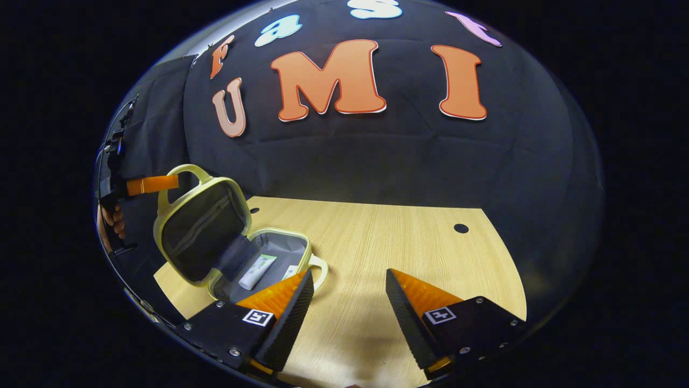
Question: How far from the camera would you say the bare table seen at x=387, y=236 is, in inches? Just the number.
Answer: 18.7

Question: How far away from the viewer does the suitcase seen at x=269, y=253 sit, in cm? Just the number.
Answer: 42.9

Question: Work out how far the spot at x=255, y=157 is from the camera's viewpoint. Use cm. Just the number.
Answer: 63.9

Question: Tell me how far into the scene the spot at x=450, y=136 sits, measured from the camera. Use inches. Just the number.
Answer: 15.4

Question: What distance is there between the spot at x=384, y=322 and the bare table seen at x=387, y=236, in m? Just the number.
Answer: 0.275

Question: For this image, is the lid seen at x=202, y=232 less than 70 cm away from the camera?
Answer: yes

